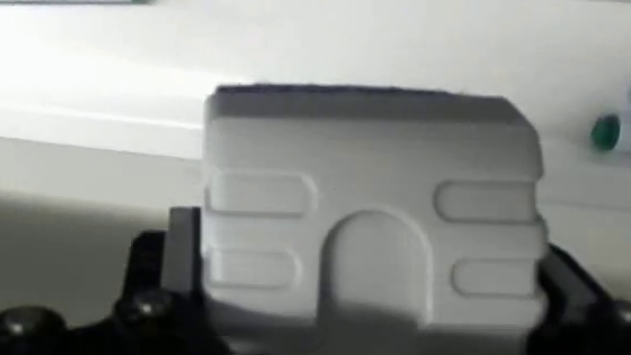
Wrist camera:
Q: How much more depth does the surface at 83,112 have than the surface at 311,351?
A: 246 mm.
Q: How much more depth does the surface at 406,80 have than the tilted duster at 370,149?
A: 241 mm.
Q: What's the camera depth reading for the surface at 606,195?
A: 403 mm.
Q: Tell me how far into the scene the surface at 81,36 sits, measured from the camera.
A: 373 mm.
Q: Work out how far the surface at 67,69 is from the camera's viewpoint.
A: 380 mm.
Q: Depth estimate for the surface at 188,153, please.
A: 393 mm.
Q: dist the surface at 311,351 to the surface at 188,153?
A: 264 mm.
